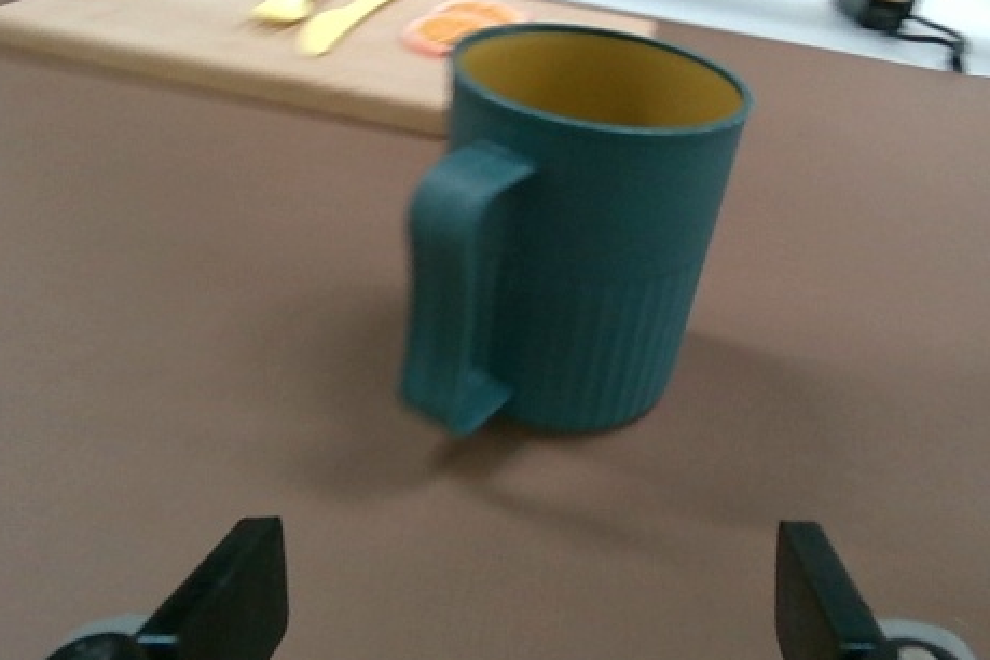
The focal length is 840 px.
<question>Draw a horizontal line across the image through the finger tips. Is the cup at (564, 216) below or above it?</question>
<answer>Above</answer>
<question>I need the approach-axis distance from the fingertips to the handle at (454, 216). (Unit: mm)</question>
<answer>About 28 millimeters</answer>
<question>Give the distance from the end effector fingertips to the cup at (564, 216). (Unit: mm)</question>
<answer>About 81 millimeters</answer>
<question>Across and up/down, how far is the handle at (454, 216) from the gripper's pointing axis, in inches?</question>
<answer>Left by 0.7 inches, up by 2.7 inches</answer>
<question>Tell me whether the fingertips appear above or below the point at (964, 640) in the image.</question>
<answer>Above</answer>
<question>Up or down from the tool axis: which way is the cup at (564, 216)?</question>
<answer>Up</answer>
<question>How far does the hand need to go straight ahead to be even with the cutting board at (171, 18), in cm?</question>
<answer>About 30.3 centimeters</answer>
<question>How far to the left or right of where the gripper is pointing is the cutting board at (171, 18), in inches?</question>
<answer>Left by 8.4 inches</answer>
